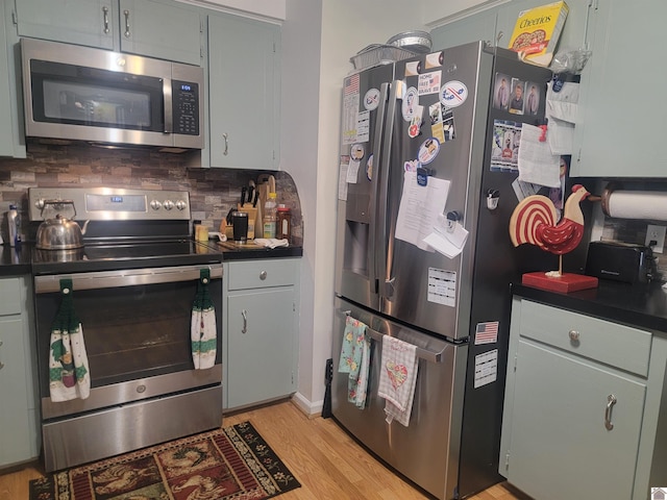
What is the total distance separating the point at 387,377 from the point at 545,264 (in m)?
0.84

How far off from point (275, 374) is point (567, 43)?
7.04 ft

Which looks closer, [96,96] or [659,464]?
[659,464]

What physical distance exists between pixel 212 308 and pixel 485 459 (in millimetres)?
1405

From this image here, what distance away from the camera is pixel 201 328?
2.20m

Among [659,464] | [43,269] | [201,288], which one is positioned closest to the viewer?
[659,464]

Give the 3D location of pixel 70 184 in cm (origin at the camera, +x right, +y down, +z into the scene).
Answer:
(-140, -35, 242)

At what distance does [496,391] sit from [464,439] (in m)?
0.25

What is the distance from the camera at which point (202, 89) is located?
2418 mm

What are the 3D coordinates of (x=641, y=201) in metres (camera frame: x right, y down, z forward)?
(1.22, -0.19, 1.80)

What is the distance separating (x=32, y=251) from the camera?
2.07 meters

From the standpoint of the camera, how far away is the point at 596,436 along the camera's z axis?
1.58 metres

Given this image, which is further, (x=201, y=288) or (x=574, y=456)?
(x=201, y=288)

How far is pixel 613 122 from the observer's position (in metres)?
1.75

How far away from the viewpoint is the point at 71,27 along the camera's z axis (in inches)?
83.2

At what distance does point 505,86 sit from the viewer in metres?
1.69

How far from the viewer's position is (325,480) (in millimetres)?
2008

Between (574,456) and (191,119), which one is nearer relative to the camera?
(574,456)

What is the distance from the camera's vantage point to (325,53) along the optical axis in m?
2.29

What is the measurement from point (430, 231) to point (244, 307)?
1.12m

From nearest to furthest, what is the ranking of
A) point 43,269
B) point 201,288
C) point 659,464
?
point 659,464, point 43,269, point 201,288

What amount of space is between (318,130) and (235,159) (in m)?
0.56

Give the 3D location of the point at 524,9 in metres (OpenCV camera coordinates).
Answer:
(0.86, -1.08, 2.04)
